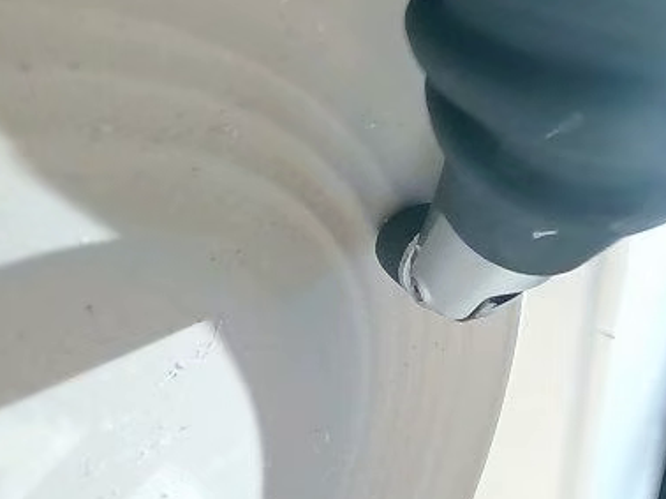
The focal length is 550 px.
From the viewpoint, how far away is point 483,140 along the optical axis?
0.393 ft

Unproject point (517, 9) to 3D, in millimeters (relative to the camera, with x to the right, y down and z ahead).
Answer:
(30, -39, 93)

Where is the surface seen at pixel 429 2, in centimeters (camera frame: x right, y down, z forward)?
(1.8, -4.6, 10.7)

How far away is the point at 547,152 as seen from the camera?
0.109m

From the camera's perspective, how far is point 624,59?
9.0 cm

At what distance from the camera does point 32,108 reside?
142 mm

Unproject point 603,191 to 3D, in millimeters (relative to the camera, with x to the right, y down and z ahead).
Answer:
(53, -11, 111)

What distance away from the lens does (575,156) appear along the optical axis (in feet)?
0.350

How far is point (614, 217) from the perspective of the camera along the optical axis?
0.374 feet

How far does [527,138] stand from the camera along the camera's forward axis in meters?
0.109

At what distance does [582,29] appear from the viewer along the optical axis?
8.9 centimetres

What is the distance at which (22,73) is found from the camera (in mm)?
139
